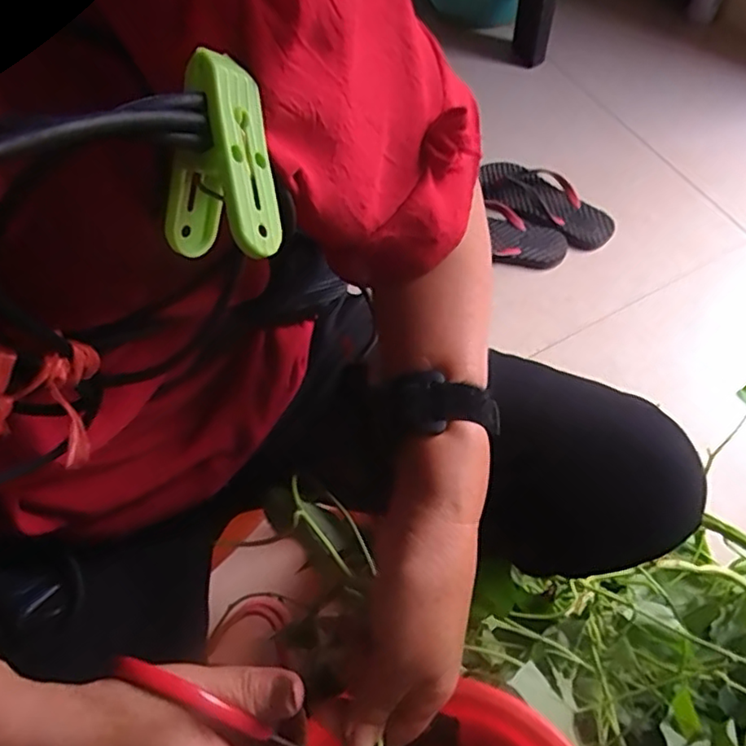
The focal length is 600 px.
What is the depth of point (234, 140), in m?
0.166
